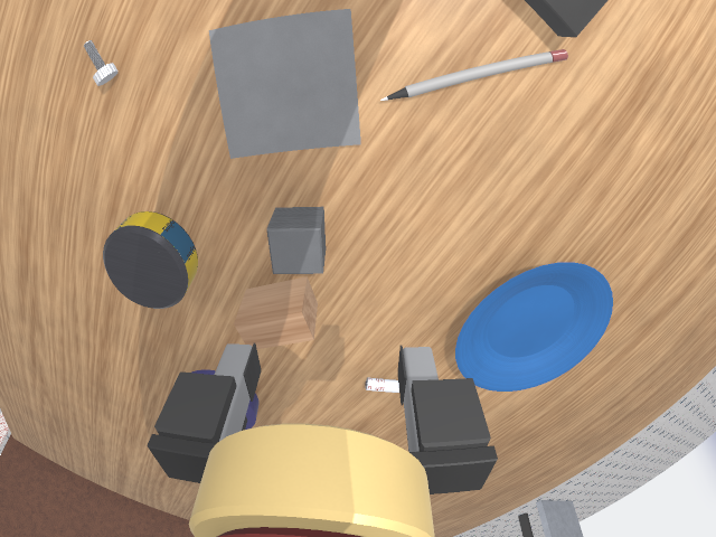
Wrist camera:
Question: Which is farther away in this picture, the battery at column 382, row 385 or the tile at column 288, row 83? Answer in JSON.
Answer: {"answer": "battery"}

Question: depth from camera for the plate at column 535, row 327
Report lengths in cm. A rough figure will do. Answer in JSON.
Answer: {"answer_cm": 36}

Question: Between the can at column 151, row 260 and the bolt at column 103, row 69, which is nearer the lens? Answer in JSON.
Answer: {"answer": "bolt"}

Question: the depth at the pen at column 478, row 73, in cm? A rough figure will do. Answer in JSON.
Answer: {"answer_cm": 22}

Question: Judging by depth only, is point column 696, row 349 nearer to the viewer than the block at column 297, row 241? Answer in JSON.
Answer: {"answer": false}

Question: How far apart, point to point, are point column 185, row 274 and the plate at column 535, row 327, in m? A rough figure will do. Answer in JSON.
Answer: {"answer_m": 0.34}

